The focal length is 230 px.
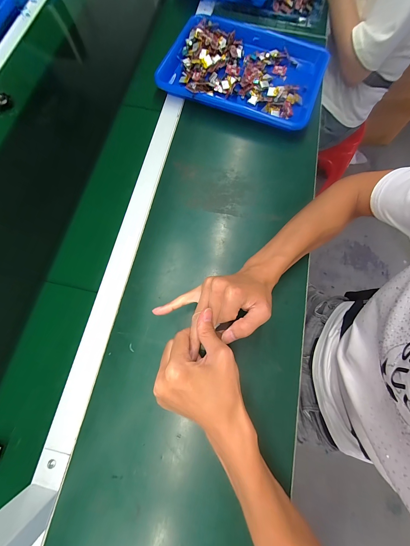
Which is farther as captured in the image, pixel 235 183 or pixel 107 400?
pixel 235 183

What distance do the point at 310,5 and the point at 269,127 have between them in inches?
16.85

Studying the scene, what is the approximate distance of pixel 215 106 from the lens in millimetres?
464

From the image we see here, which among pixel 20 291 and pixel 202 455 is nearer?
pixel 202 455

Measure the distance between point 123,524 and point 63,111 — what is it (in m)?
1.536

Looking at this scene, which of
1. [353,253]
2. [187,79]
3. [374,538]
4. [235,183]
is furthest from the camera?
[353,253]

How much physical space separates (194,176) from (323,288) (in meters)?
0.931

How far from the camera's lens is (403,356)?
9.93 inches

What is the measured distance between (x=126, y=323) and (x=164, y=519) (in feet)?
0.836

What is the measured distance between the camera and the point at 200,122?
0.492 metres

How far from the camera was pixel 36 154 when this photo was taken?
1.066 metres

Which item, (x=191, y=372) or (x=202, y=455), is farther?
(x=202, y=455)

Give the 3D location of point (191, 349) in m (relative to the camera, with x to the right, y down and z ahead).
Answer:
(-0.016, 0.092, 0.274)

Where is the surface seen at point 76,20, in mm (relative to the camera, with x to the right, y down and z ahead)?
(-932, -1844, 1620)

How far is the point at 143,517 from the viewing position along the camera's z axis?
29.5 cm

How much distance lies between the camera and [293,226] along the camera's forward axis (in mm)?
358

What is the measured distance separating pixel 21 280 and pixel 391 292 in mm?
1356

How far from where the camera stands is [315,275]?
3.651 feet

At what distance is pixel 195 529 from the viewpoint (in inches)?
11.51

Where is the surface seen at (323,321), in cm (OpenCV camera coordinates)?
(27.6, 11.2, 52.1)

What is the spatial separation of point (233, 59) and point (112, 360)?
670 mm

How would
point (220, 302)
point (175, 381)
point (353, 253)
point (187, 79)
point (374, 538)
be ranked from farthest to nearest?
point (353, 253) → point (374, 538) → point (187, 79) → point (220, 302) → point (175, 381)

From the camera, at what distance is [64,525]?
0.296 meters
